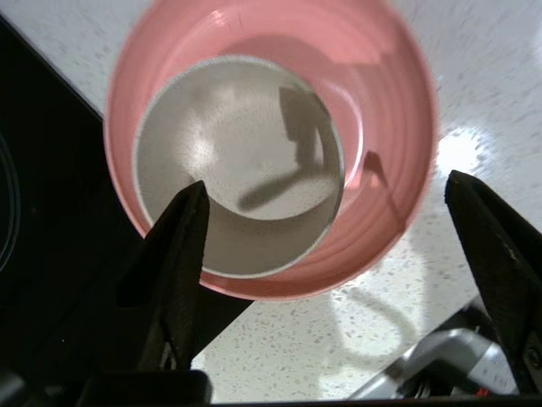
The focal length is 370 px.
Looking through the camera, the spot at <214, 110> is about 22.9 centimetres away.
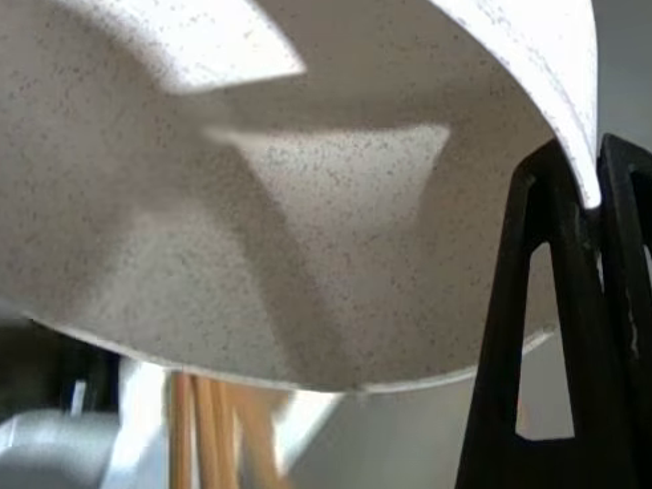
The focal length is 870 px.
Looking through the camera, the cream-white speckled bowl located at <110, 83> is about 17.4 centimetres away.
